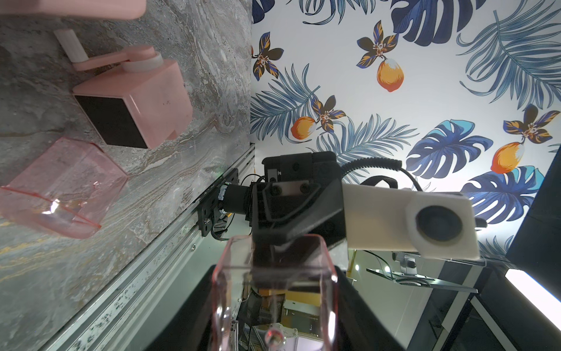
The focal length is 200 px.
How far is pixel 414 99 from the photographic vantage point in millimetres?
596

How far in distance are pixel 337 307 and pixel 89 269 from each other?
230 mm

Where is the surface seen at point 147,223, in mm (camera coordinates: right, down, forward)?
(-164, 69, 250)

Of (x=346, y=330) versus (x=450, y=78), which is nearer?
(x=346, y=330)

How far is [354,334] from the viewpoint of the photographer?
64mm

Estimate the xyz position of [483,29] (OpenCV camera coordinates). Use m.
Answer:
(0.552, -0.338, 0.521)

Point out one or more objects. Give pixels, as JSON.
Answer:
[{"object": "tray", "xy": [274, 291]}]

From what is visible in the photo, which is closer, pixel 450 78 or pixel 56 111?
pixel 56 111

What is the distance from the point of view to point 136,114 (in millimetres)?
155

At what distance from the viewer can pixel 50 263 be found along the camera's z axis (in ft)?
0.504

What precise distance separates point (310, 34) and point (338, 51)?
0.313ft

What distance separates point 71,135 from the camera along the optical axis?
0.158 meters

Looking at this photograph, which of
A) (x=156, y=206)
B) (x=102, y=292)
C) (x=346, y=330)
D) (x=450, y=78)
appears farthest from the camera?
(x=450, y=78)

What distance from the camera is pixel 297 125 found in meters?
0.682

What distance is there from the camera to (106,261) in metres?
0.202

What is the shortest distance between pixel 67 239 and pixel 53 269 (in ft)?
0.069

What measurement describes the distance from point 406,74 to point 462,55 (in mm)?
140

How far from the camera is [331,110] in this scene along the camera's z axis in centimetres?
64.8
